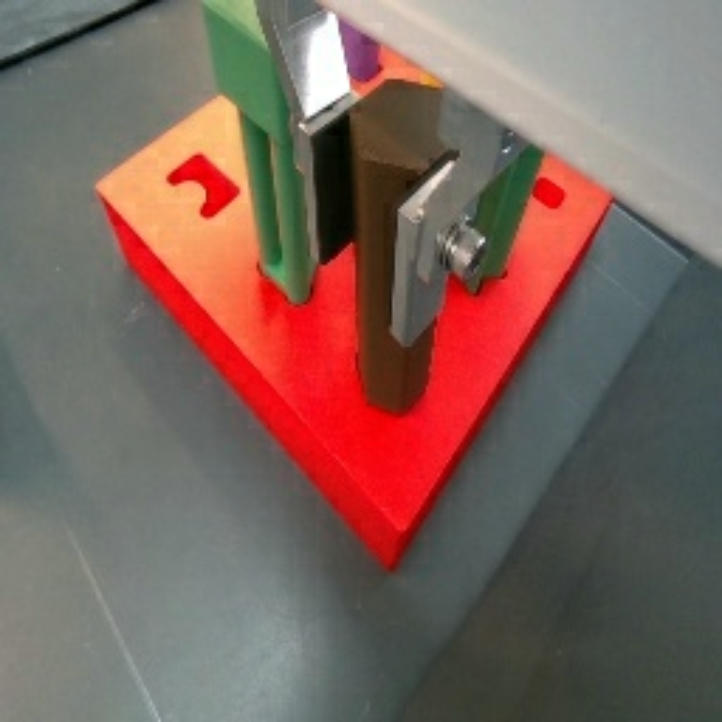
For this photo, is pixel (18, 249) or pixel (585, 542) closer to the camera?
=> The closer one is pixel (585, 542).
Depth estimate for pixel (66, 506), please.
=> It's 22.6 cm away.
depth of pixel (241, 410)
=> I'd say 25.3 cm.
